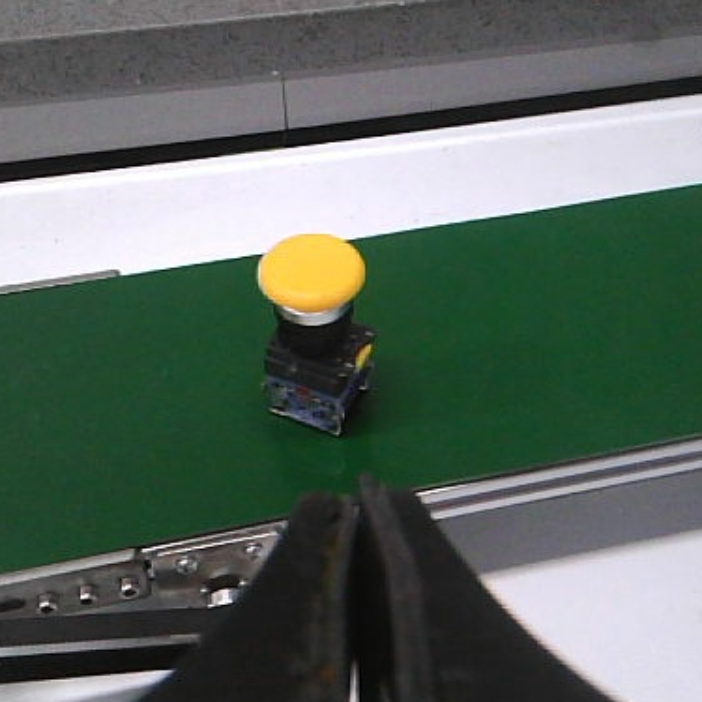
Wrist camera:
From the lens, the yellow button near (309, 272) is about 0.32 m away.
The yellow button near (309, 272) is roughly 0.04 m across.
